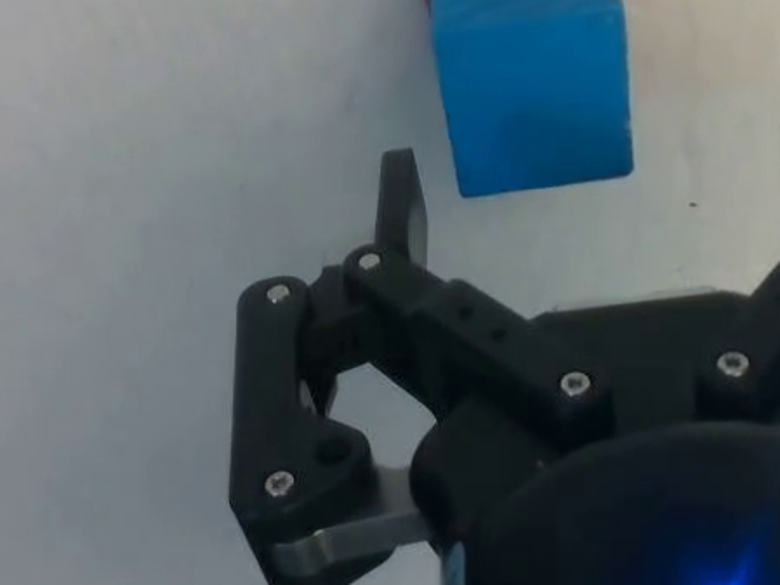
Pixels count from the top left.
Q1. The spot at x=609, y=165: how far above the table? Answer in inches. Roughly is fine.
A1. about 4 inches

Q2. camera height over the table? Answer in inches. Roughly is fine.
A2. about 14 inches

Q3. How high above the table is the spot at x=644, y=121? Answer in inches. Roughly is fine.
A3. about 0 inches

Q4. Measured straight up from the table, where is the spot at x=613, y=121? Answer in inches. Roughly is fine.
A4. about 4 inches

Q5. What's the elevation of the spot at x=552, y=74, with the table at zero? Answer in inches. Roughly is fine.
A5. about 4 inches

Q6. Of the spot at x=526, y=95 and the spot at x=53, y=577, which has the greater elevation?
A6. the spot at x=526, y=95

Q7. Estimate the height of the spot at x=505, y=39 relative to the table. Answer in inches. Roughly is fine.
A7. about 4 inches

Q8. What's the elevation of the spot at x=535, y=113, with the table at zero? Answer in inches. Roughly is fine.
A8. about 4 inches

